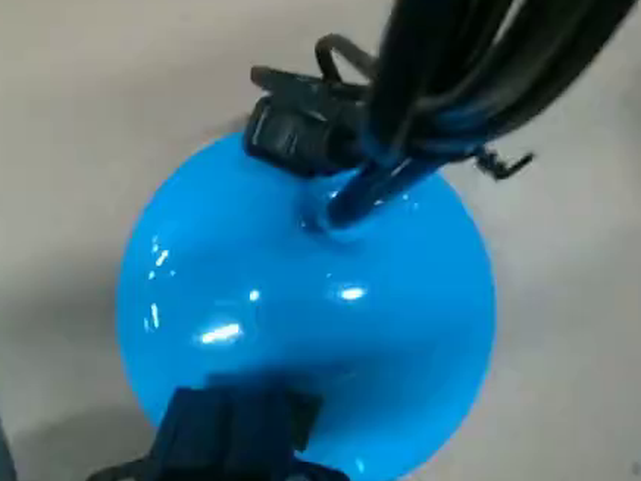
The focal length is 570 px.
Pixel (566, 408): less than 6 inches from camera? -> no
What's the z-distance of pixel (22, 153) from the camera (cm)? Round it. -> 20 centimeters
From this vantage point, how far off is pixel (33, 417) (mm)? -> 195 millimeters
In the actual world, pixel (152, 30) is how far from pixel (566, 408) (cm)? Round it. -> 22 centimeters
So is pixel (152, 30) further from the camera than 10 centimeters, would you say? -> yes
